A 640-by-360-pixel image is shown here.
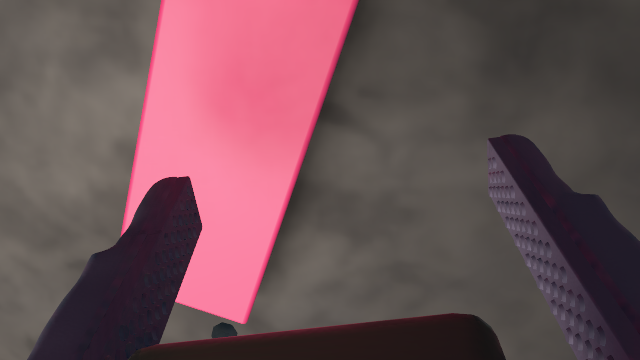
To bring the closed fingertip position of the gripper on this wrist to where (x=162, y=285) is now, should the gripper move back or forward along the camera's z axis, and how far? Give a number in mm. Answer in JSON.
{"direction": "back", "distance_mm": 33}

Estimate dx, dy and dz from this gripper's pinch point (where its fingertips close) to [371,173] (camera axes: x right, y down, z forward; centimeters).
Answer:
(1.3, -0.3, 4.9)

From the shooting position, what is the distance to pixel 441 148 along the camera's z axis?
209 mm

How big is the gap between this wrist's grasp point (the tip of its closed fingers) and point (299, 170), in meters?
0.035

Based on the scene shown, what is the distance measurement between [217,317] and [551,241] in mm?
179

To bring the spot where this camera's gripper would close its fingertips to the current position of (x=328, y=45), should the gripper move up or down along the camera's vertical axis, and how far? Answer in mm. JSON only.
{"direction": "up", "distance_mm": 40}

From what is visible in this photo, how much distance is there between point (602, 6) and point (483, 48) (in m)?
0.035

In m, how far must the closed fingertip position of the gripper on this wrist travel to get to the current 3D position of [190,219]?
0.042

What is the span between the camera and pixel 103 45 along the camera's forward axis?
206mm

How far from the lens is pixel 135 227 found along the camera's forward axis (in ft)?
0.468

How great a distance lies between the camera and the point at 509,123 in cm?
20.1

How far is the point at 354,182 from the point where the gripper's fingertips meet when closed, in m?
0.052

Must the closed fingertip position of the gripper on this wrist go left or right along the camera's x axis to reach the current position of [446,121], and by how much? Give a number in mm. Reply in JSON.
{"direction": "right", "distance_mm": 37}

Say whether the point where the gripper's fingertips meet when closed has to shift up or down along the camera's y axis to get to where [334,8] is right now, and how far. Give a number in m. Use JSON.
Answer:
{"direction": "up", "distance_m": 0.050}

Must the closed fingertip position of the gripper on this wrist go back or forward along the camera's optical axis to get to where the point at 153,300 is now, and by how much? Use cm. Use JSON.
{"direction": "back", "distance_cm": 4.1}

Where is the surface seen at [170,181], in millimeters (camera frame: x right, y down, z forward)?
(-40, 0, 164)

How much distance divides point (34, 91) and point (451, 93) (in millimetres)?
147

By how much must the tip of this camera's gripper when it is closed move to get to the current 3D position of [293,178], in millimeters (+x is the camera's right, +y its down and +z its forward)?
(-14, -2, 33)

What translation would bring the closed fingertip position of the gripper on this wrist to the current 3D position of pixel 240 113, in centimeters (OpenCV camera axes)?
(-3.1, -2.2, 2.4)

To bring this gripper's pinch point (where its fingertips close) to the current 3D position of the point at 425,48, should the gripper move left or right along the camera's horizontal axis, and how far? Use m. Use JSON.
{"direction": "right", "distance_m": 0.028}
